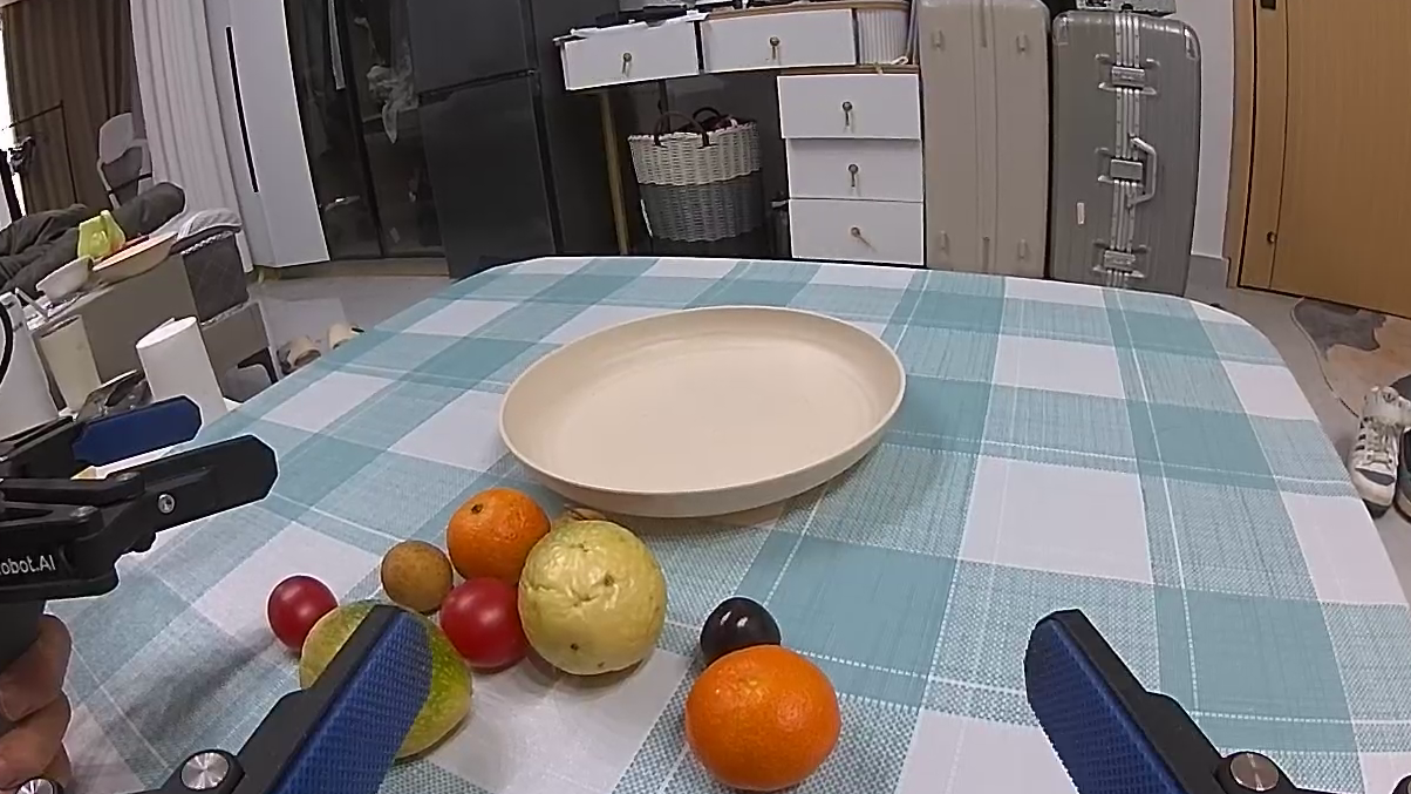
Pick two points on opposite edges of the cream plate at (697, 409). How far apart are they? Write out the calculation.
True size ≈ 20.2 cm
Edges: (501, 427), (901, 396)
Size in pixels = sqrt((901 - 501)^2 + (427 - 396)^2) = 401 px
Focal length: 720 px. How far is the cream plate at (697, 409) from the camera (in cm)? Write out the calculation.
Distance = focal length * true size / size in pixels = 720 * 20.2 / 401 = 36.3 cm
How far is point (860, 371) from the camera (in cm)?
39.7
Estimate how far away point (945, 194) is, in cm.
170.6
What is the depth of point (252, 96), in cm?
262.5
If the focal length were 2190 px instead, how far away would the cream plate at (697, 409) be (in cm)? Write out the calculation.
Distance = focal length * true size / size in pixels = 2190 * 20.2 / 401 = 110.3 cm
